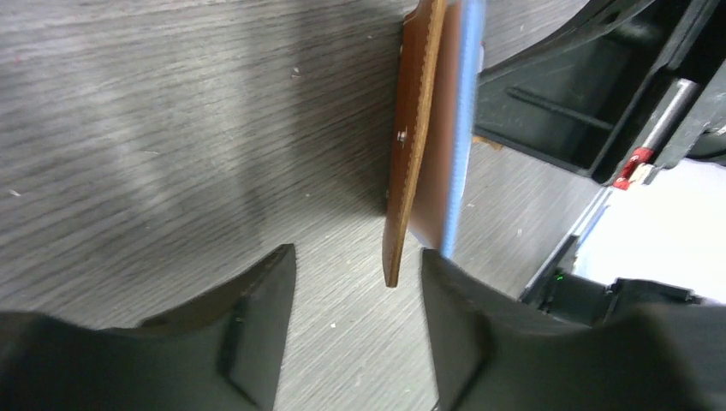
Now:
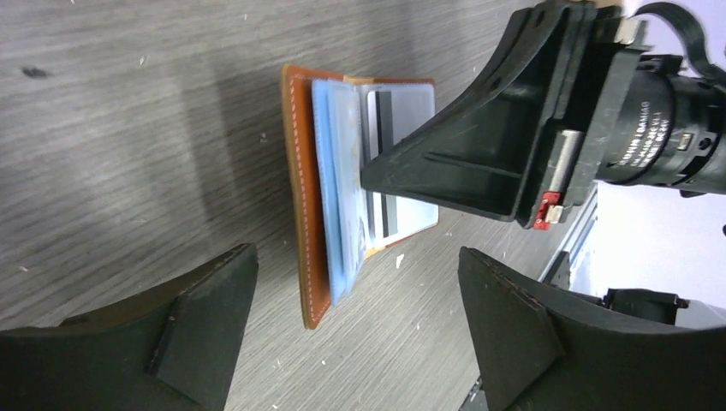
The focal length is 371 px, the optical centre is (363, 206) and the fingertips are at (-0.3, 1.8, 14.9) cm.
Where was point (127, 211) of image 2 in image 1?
[137, 139]
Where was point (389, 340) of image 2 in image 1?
[400, 308]
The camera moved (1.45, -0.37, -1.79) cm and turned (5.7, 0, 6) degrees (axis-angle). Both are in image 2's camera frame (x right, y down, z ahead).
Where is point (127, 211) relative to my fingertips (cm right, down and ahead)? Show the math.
In image 1: (137, 139)
Lens distortion: small
Without the rotation = (137, 139) rotated by (-5.7, 0, -6) degrees = (135, 200)
Shift in y = 200 - 211 = -11 px
Pixels from centre = 200 - 206 = -6 px
Depth = (focal length * move down - pixels from centre * move ahead) / shift = (371 * (-0.37) - (-6) * (-1.79)) / (-11) = (-137.27 - 10.74) / (-11) = -148.01 / (-11) = 13.5 cm
Right of the camera = (x - centre x) * depth / focal length = (127 - 363) * 13.5 / 371 = -8.6 cm
Down from the camera = (y - centre y) * depth / focal length = (211 - 206) * 13.5 / 371 = 0.2 cm
From the fingertips = (right, down, depth) - fingertips = (-8.6, 0.2, 13.5) - (-0.3, 1.8, 14.9) = (-8.3, -1.6, -1.4) cm
Between the fingers? no
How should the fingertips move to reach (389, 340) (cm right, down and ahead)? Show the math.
In image 1: (400, 308)
Lens distortion: small
Without the rotation = (400, 308) rotated by (-5.7, 0, -6) degrees = (414, 344)
Shift in x = 414 - 389 = 25 px
Pixels from centre = 414 - 363 = 51 px
Depth = (focal length * move right - pixels from centre * move ahead) / shift = (371 * 1.45 - 51 * (-1.79)) / 25 = (537.95 - (-91.29)) / 25 = 629.24 / 25 = 25.2 cm
Right of the camera = (x - centre x) * depth / focal length = (389 - 363) * 25.2 / 371 = 1.8 cm
Down from the camera = (y - centre y) * depth / focal length = (340 - 206) * 25.2 / 371 = 9.1 cm
From the fingertips = (right, down, depth) - fingertips = (1.8, 9.1, 25.2) - (-0.3, 1.8, 14.9) = (2.1, 7.3, 10.3) cm
Between the fingers? no
